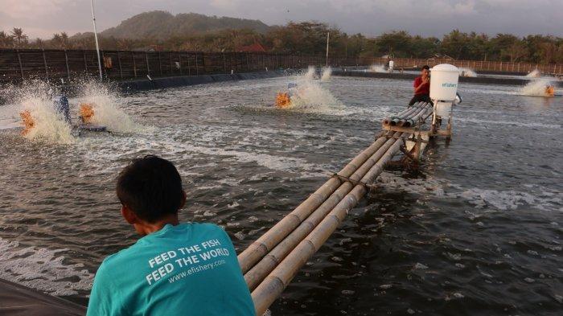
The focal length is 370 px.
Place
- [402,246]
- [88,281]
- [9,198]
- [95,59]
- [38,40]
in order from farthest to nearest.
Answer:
[38,40], [95,59], [9,198], [402,246], [88,281]

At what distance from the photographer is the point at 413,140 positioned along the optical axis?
34.3 feet

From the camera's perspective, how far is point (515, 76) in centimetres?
6119

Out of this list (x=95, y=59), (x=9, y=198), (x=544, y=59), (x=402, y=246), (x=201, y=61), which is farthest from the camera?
(x=544, y=59)

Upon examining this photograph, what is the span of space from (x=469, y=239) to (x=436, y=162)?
502 cm

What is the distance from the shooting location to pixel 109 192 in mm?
7879

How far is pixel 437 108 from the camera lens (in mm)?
12984

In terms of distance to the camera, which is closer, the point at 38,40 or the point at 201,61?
the point at 201,61

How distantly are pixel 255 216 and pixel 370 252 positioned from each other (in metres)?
2.21

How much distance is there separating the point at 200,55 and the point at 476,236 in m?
37.3

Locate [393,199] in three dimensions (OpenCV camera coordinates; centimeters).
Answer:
(238, 87, 791)

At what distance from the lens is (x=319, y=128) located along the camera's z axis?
15164 millimetres

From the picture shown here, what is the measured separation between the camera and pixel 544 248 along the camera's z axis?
5945 millimetres

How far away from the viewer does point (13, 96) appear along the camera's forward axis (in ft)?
67.3

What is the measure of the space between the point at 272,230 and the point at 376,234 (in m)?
2.62

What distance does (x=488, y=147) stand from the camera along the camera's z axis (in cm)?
1267

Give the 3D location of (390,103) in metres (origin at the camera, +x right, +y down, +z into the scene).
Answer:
(7.09, -3.56, 24.22)

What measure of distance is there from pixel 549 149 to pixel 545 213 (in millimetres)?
6747

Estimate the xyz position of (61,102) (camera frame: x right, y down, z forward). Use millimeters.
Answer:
(-7328, -1849, 12406)

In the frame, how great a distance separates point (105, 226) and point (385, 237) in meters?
4.76

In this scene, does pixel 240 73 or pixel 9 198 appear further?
pixel 240 73

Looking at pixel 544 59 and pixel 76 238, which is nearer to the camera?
pixel 76 238

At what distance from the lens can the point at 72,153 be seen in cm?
1061
